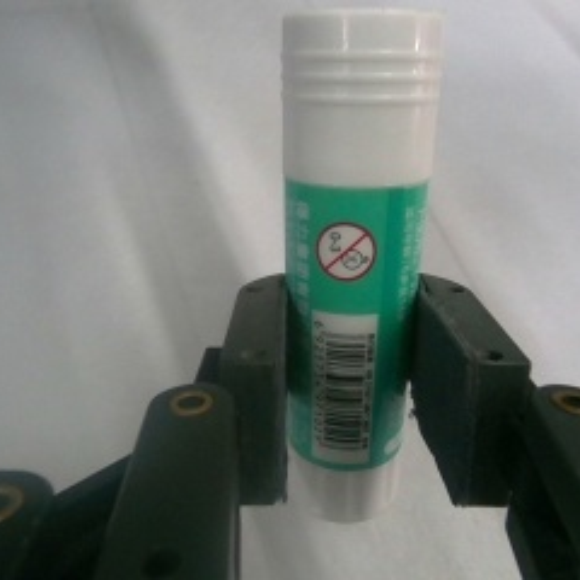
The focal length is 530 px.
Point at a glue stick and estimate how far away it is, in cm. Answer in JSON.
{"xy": [363, 59], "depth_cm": 7.4}
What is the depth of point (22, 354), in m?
0.143
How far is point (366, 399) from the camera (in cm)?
9.3
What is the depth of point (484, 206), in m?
0.194
